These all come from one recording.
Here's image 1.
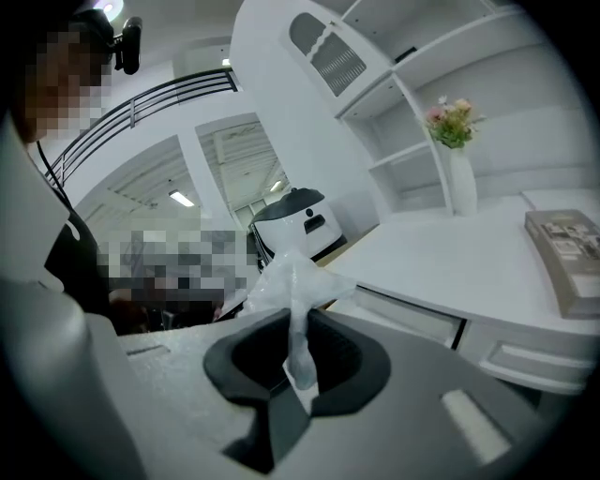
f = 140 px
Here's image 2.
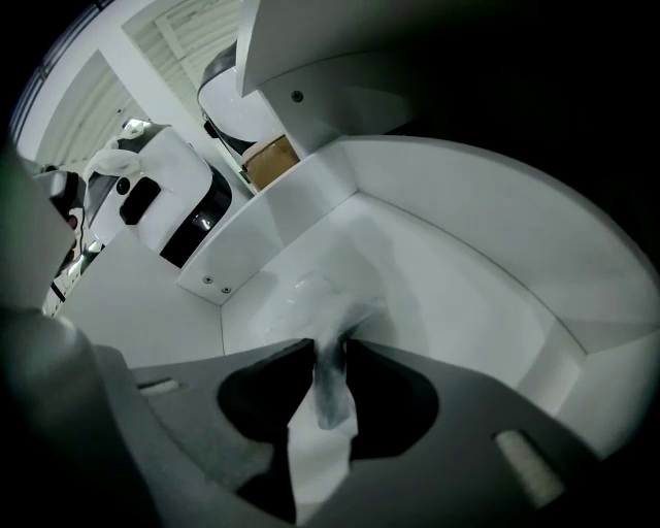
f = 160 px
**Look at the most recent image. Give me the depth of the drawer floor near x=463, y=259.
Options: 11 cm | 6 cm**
11 cm

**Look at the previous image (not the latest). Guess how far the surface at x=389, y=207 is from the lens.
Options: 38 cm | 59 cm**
59 cm

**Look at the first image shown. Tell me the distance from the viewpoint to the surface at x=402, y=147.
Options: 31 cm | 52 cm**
52 cm

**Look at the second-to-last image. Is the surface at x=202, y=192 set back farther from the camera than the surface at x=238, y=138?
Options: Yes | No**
No

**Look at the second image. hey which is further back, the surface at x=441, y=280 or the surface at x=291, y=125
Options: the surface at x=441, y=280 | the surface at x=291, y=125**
the surface at x=291, y=125

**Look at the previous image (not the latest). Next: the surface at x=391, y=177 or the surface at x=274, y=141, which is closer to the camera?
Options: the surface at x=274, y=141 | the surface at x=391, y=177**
the surface at x=391, y=177

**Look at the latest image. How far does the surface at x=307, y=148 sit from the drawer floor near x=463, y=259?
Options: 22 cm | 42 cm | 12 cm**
22 cm

